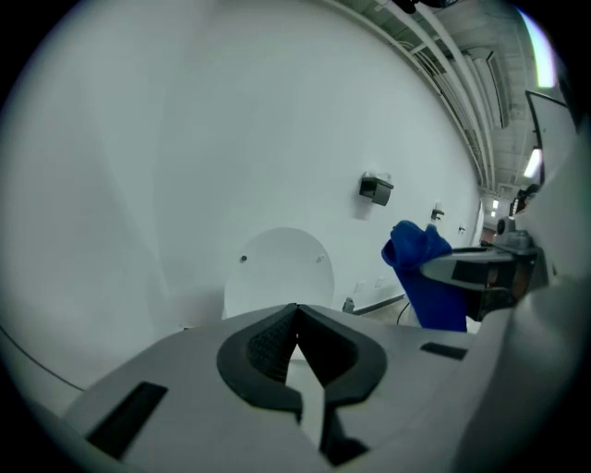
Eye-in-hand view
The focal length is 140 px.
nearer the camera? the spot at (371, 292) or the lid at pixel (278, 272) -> the lid at pixel (278, 272)
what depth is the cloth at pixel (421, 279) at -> 4.6 inches
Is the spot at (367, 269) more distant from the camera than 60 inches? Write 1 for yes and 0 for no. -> 0
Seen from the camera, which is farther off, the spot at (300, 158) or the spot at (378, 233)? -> the spot at (378, 233)
